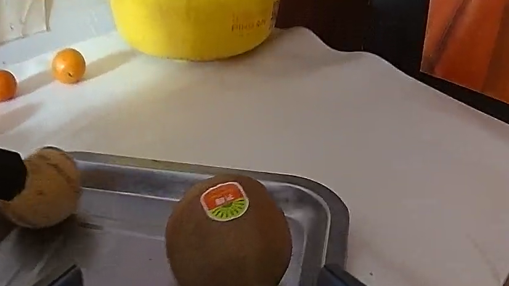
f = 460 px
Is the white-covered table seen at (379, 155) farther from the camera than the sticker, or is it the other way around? the white-covered table
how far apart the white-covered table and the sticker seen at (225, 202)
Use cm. 17.0 cm
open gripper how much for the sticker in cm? 1.9 cm
